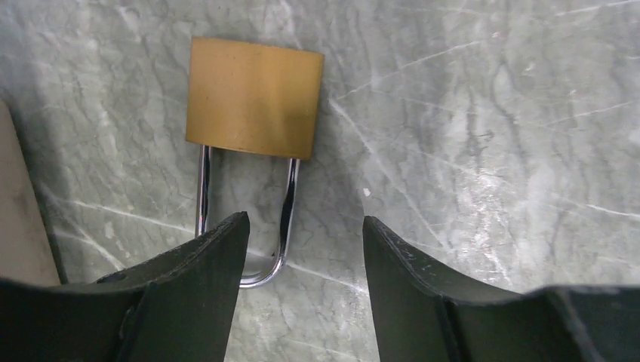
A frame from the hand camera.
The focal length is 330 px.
Input: How far away from the viewer does the surface at (181, 324) sit? (Unit: meters) Reply in plain English.
Output: The depth at the surface at (181, 324) is 0.077 metres.
Input: distance camera the surface at (420, 170)
(Unit: meters) Reply in plain English.
Output: The camera is separated from the surface at (420, 170) by 0.153 metres.
Input: What is the depth value of the surface at (517, 201)? (Unit: meters) Reply in plain English.
Output: The surface at (517, 201) sits 0.152 metres from the camera.
Input: Give the depth of the surface at (111, 66) relative to the camera. (Unit: meters) Reply in plain English.
Output: Along the camera's viewing axis, the surface at (111, 66) is 0.154 metres out.
Input: Looking at this photo, what's the depth of the surface at (331, 300)? (Unit: meters) Reply in plain English.
Output: The distance from the camera to the surface at (331, 300) is 0.170 metres.
Input: From the camera, how far is the surface at (495, 262)? (Unit: meters) Reply in plain English.
Output: The surface at (495, 262) is at a depth of 0.159 metres.
Input: What depth would a depth sensor at the camera report for the surface at (580, 96)? (Unit: meters) Reply in plain English.
Output: The distance from the camera to the surface at (580, 96) is 0.141 metres.
